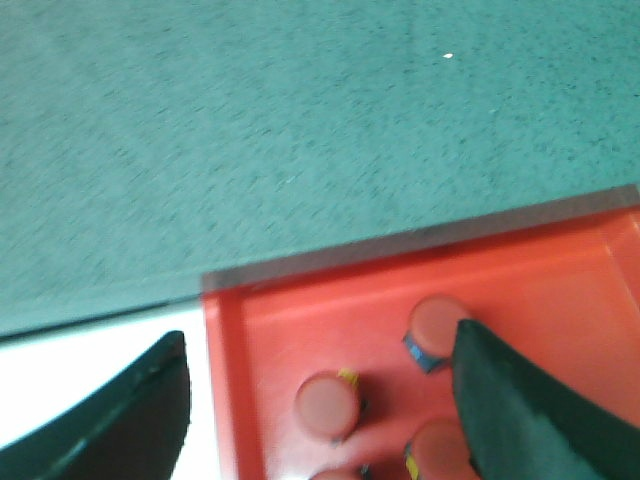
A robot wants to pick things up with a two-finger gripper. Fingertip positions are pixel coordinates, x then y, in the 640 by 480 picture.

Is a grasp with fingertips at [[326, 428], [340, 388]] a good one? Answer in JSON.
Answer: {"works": false, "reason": "too_narrow"}

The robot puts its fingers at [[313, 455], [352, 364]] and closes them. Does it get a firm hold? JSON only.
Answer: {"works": true}

